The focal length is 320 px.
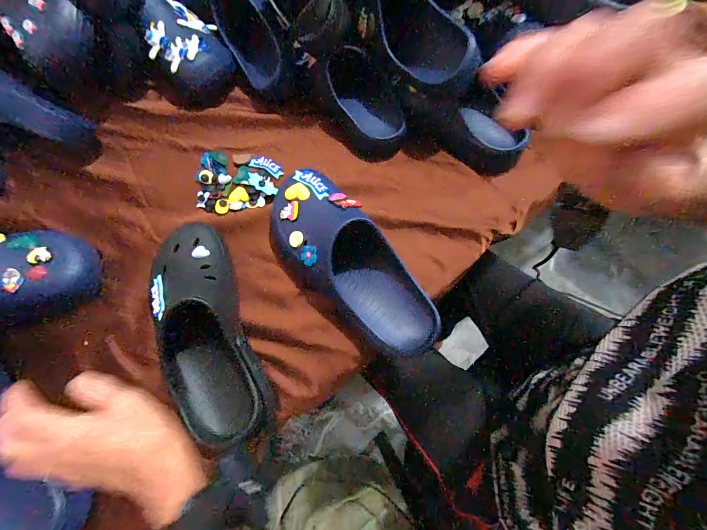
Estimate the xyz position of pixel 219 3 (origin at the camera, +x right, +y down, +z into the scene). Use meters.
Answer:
(-0.224, -0.439, 0.537)

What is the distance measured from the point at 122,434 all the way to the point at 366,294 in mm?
263

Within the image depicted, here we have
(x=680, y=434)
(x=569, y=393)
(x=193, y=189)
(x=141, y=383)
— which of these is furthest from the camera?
(x=193, y=189)

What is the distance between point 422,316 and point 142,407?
29.3 centimetres

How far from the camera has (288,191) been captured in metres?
0.425

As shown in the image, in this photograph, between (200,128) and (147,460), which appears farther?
(200,128)

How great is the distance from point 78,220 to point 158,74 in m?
0.283

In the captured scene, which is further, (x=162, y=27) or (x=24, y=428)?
(x=162, y=27)

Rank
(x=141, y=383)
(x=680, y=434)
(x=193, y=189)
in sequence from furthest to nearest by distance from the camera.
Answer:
1. (x=193, y=189)
2. (x=141, y=383)
3. (x=680, y=434)

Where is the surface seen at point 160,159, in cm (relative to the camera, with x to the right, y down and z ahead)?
(-32.0, -17.5, 53.2)

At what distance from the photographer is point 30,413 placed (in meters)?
0.250

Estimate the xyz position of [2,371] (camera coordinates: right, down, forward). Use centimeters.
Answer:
(-39.3, 11.9, 36.1)

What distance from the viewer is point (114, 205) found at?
0.498 m

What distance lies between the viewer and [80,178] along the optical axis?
0.515 m

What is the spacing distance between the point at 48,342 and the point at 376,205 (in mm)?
456

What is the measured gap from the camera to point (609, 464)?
18.0cm

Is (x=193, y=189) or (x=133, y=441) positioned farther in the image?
(x=193, y=189)

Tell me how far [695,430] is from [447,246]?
1.042 ft

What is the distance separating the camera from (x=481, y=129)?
51.6 centimetres

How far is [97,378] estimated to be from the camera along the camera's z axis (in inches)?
11.00

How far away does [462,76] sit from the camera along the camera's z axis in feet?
1.526

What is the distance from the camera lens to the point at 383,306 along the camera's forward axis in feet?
1.296

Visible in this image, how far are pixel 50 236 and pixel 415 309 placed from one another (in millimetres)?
495
